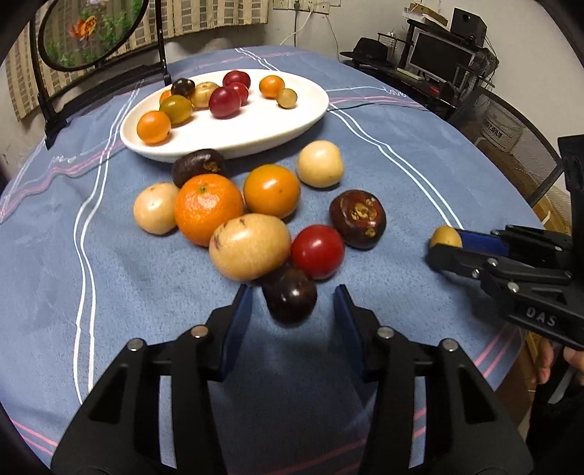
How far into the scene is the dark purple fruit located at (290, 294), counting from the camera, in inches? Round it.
I'd estimate 4 inches.
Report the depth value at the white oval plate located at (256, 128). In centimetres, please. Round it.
It's about 23 centimetres away.
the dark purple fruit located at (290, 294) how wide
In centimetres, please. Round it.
Best guess: 3 centimetres.
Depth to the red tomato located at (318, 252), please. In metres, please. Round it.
The camera is 0.12 metres from the red tomato located at (318, 252).
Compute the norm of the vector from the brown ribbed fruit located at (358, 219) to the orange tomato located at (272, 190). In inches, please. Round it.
Roughly 2 inches.
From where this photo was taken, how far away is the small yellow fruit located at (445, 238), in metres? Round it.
Roughly 0.13 metres.
